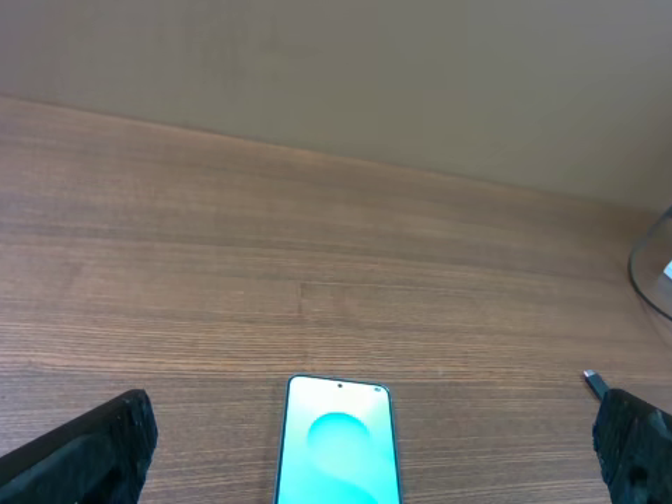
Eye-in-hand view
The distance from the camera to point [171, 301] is 34.3 centimeters.
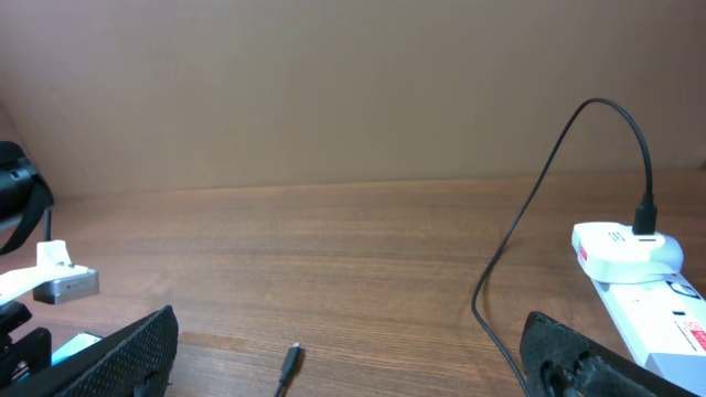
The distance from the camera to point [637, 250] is 29.1 centimeters.
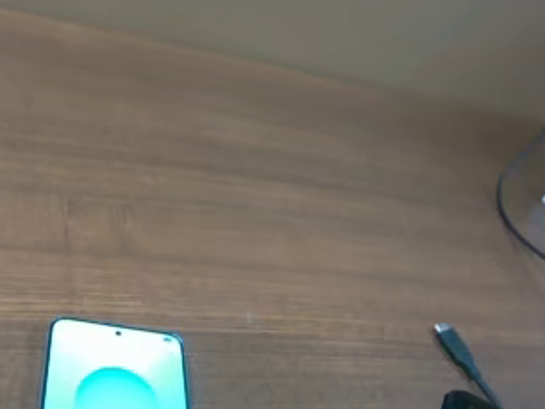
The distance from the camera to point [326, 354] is 34.8 centimeters.
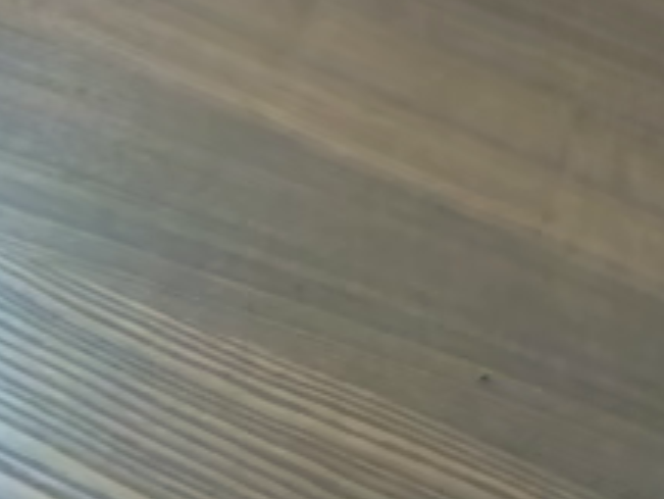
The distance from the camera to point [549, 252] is 53.2 centimeters.
